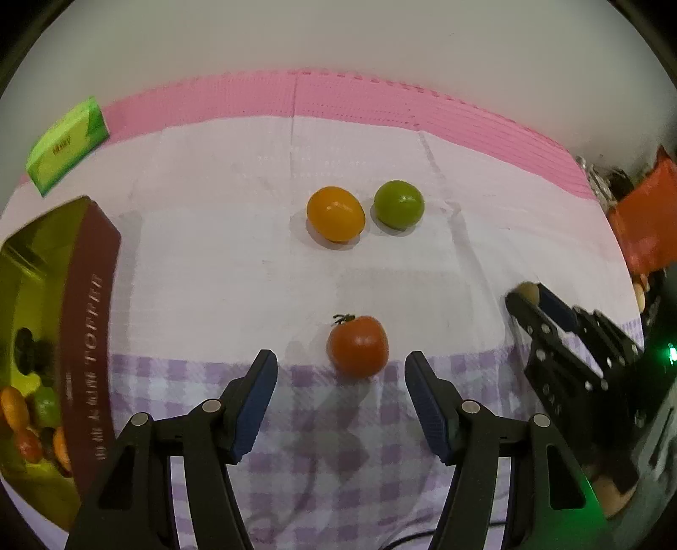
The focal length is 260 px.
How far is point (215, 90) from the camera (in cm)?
24.3
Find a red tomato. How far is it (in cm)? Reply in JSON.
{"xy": [358, 346], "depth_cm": 12.0}
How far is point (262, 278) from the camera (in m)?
0.15
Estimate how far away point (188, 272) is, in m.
0.15
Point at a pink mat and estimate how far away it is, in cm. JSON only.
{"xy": [381, 106], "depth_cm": 25.7}
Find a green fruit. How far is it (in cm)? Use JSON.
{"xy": [399, 204], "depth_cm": 16.4}
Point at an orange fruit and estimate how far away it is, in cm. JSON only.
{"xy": [335, 214], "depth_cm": 15.1}
